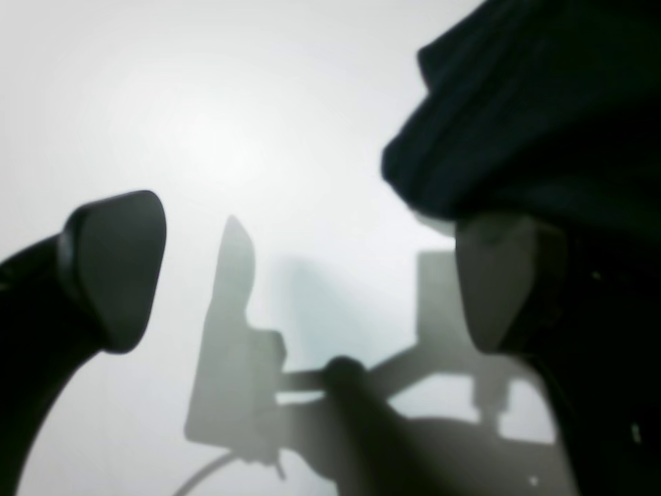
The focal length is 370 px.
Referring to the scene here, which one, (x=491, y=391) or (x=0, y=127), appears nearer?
(x=491, y=391)

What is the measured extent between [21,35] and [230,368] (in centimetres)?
18.1

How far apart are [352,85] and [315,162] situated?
0.028 meters

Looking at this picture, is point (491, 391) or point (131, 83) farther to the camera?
point (131, 83)

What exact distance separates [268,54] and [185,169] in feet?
0.167

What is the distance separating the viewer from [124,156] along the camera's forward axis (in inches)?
5.82

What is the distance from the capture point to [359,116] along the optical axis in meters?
0.121

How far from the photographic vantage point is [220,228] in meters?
0.134

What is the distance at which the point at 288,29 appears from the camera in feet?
0.423

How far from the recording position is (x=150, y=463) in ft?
0.457

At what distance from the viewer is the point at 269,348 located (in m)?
0.127

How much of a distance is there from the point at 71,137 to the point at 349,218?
0.128m

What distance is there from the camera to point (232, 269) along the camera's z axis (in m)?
0.132

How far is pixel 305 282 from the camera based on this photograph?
12.4cm

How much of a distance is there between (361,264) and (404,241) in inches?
0.60

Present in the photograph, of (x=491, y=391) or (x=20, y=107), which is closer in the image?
(x=491, y=391)

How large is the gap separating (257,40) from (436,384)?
0.425 feet

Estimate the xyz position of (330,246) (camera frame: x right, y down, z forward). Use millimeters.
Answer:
(0, 0, 122)

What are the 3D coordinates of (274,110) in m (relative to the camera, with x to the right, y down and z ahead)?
(-0.020, -0.047, 0.129)

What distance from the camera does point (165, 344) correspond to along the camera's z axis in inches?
5.46

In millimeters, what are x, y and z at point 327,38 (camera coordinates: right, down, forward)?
(-1, -70, 125)
